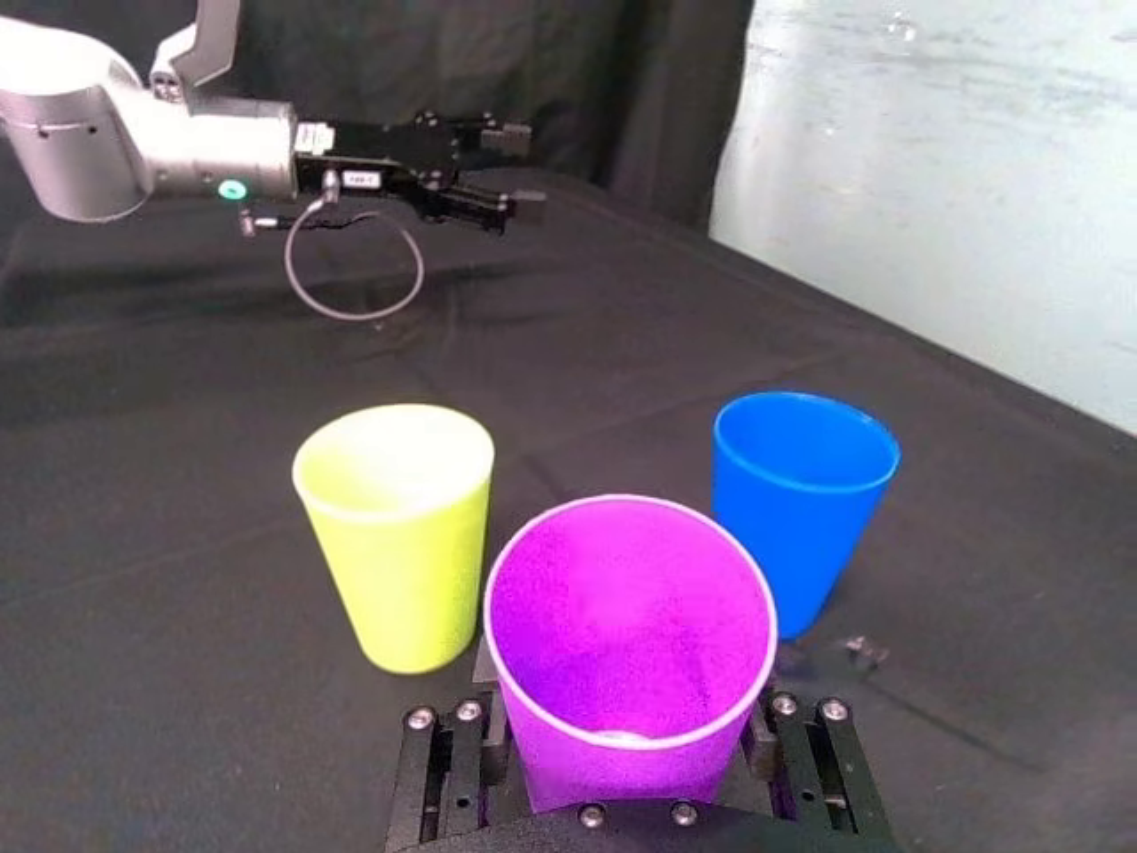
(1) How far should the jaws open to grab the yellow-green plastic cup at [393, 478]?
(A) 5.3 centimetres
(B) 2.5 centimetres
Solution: (A) 5.3 centimetres
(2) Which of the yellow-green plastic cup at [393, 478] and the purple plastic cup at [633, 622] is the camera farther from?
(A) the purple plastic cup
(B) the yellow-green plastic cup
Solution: (B) the yellow-green plastic cup
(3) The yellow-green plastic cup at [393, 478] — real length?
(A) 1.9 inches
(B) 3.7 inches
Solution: (B) 3.7 inches
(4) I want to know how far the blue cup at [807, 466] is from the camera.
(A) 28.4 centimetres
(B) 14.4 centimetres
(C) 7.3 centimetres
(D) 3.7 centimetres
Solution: (A) 28.4 centimetres
